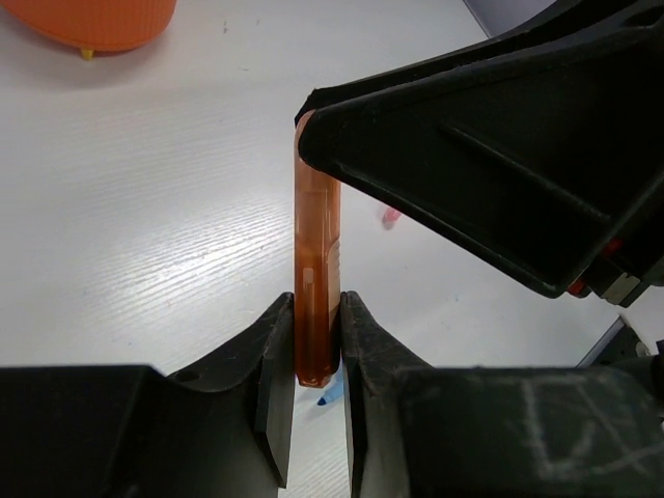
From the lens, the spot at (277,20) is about 18 inches away.
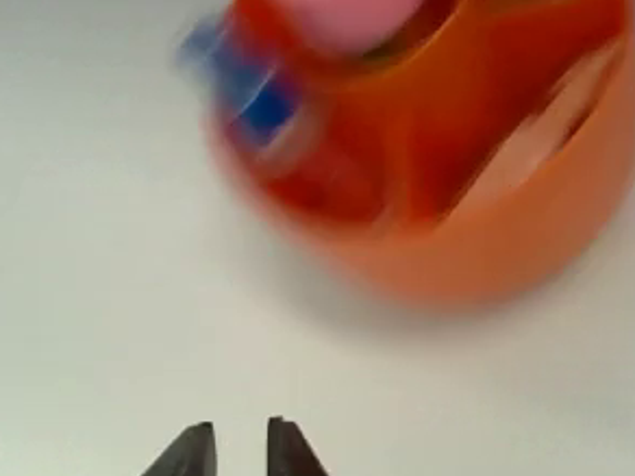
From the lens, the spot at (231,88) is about 11 inches away.
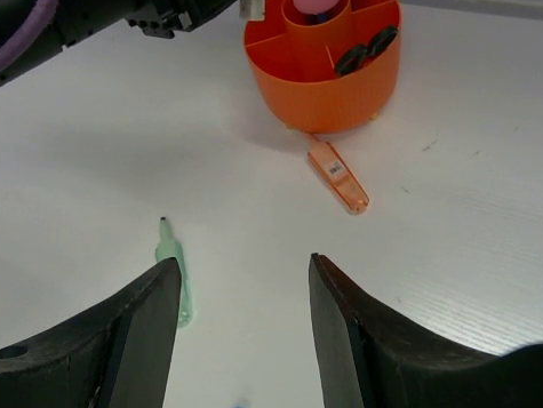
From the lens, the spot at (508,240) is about 15 inches away.
